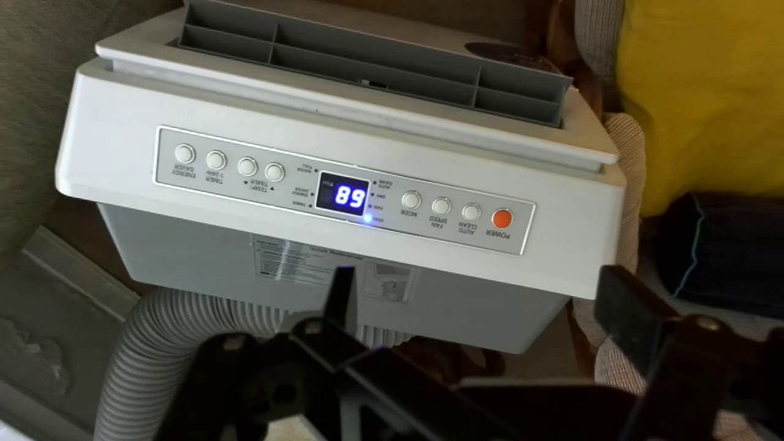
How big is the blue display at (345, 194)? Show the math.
Actual size: about 3.9 cm
Endpoints: (319, 189), (365, 199)
Size in pixels = sqrt((365 - 319)^2 + (199 - 189)^2) = 47 px
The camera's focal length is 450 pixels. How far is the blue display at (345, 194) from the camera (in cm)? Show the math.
Distance from the camera = focal length * actual size / size in pixels = 450 * 3.9 / 47 = 37.3 cm
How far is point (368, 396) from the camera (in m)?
0.086
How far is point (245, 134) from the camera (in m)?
0.361
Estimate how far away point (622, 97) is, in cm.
62.1
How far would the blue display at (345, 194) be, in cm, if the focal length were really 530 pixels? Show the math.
Distance from the camera = focal length * actual size / size in pixels = 530 * 3.9 / 47 = 44.0 cm
